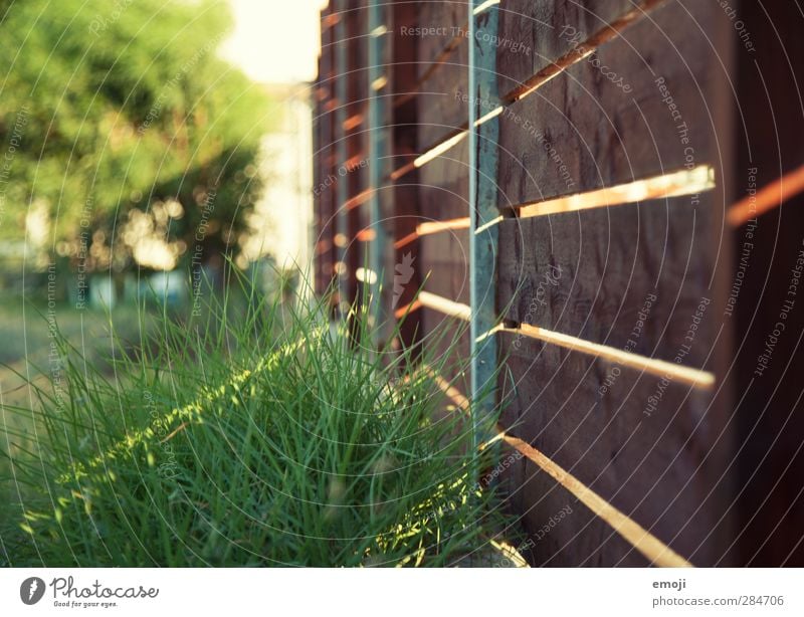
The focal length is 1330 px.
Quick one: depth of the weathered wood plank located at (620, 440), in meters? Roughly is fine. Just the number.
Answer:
1.12
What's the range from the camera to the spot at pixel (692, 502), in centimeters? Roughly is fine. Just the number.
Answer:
101
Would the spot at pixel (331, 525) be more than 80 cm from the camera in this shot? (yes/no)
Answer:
Yes
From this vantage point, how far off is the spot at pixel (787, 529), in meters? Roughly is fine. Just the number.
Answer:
1.00
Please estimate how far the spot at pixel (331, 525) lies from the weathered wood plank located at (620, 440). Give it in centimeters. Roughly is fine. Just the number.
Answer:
27
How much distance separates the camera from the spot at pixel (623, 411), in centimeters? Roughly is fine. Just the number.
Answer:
111
